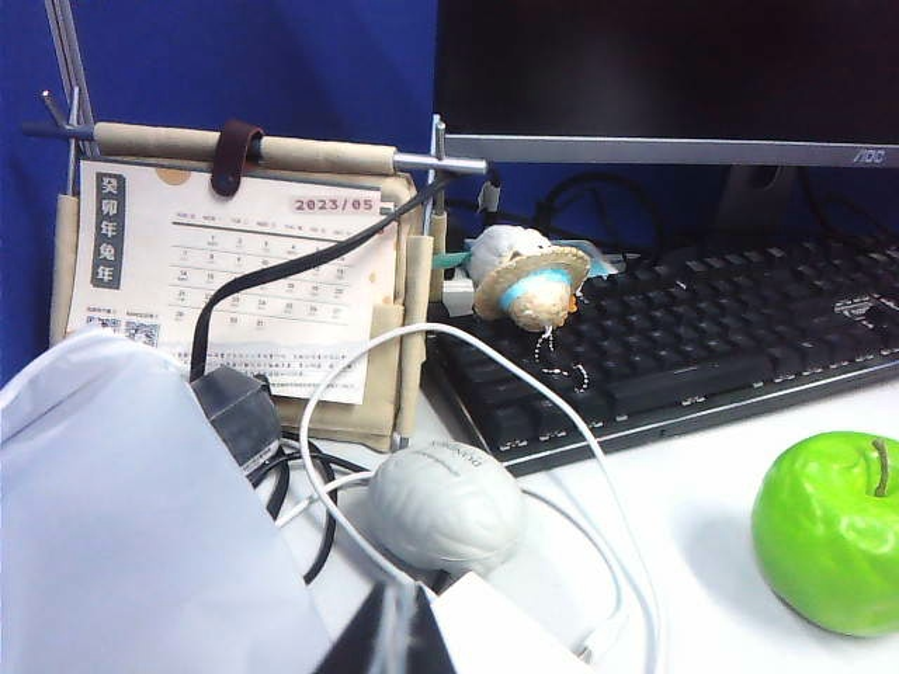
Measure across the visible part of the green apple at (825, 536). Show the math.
Actual size ≈ 7.9 cm
Edges: (825, 433), (825, 626)
Size in pixels = 626 − 433 = 193 px
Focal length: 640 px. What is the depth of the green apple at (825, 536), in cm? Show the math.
Distance = focal length × actual size ÷ size in pixels = 640 × 7.9 ÷ 193 = 26.2 cm
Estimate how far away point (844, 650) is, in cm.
26.7
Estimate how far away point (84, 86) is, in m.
0.460
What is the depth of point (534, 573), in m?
0.291
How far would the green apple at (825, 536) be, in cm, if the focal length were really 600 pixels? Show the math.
Distance = focal length × actual size ÷ size in pixels = 600 × 7.9 ÷ 193 = 24.6 cm
